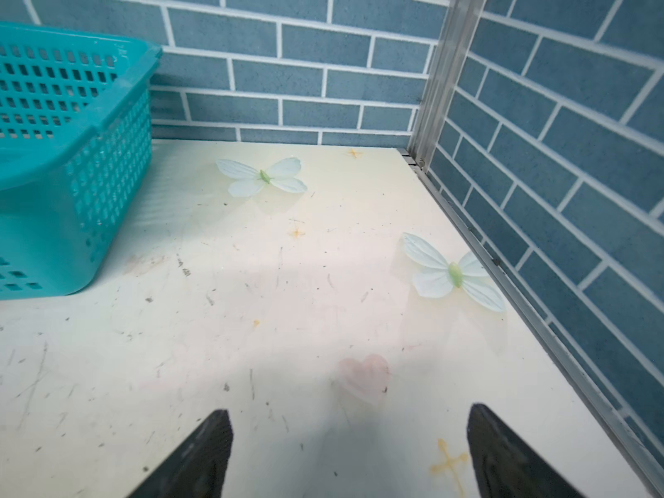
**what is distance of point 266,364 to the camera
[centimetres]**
Close to 18.8 centimetres.

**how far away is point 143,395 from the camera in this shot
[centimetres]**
It's 16.8 centimetres away.

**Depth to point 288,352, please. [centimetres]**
19.6 centimetres or so.

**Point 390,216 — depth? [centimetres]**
32.7 centimetres.

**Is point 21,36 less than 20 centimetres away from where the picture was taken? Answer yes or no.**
No.

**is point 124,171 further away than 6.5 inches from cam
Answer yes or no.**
Yes.

